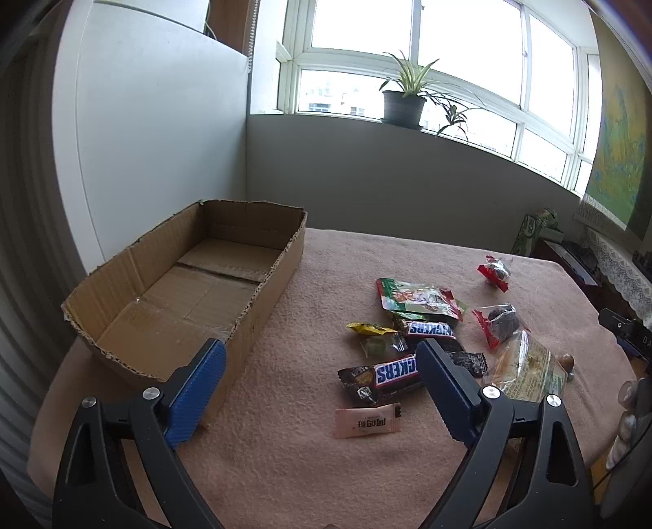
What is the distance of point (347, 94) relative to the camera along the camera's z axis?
1224 mm

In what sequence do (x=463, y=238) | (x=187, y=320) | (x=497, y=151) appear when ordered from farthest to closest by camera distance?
(x=497, y=151) → (x=463, y=238) → (x=187, y=320)

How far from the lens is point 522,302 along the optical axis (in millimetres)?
285

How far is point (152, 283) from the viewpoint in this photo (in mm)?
250

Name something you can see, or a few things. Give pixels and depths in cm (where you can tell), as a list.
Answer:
- desk (294, 460): 12.6 cm
- pale pink sachet (367, 421): 14.8 cm
- cardboard box (261, 309)
- clear-wrapped bread (526, 364)

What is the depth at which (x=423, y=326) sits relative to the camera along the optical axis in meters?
0.22

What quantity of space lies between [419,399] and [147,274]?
30.5 centimetres

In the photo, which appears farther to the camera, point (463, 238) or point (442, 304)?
point (463, 238)

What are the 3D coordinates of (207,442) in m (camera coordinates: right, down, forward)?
(-0.077, 0.117, 0.128)

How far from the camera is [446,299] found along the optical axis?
0.26m

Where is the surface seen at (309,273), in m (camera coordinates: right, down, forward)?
(-0.015, 0.004, 0.301)

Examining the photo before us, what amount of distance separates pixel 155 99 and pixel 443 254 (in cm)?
52.6

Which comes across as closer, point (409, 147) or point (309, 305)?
point (309, 305)

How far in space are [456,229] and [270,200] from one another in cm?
68.5

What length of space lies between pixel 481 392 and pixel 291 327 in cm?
18.5

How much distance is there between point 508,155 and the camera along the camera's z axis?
4.245ft

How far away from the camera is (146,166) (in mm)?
288

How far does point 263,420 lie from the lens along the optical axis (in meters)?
0.15
